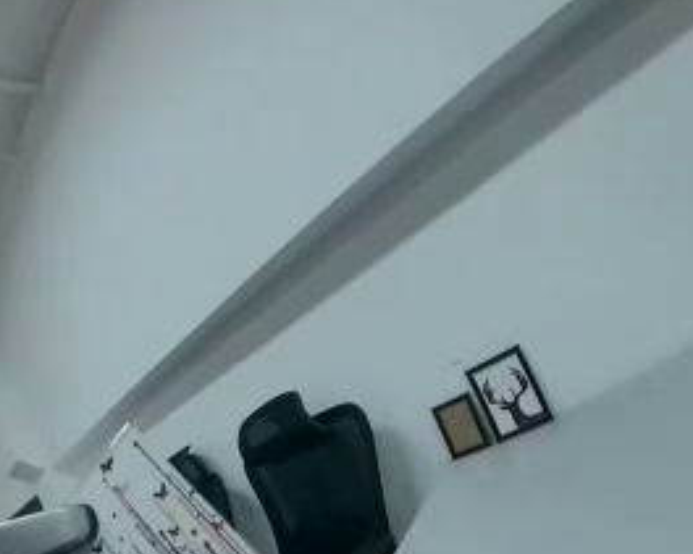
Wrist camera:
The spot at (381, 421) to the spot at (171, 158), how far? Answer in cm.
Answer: Straight line: 107.9 centimeters.
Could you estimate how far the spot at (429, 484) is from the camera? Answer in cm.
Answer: I'd estimate 105.3 centimeters.
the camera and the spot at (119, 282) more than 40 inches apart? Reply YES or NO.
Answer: YES
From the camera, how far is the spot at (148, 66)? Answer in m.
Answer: 1.335 meters, roughly.
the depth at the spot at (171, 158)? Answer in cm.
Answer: The depth is 129.1 centimeters.
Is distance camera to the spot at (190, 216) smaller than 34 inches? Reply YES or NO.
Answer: NO
